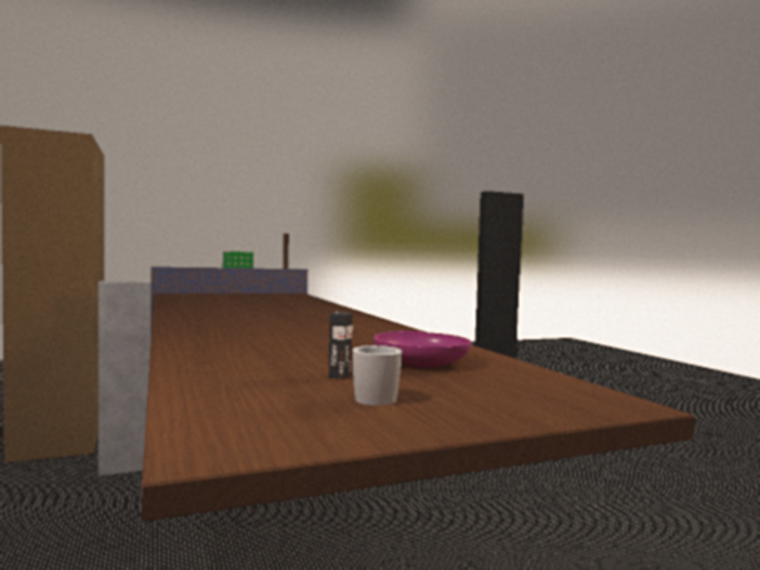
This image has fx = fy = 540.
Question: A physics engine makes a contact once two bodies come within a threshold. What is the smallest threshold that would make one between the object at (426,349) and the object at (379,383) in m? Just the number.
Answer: 0.13

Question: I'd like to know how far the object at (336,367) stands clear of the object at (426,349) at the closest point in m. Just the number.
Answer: 0.08

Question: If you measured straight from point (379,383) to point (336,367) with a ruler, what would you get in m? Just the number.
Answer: 0.14

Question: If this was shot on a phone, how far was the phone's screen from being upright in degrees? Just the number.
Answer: 3

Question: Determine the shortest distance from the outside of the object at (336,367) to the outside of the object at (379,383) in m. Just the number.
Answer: 0.08

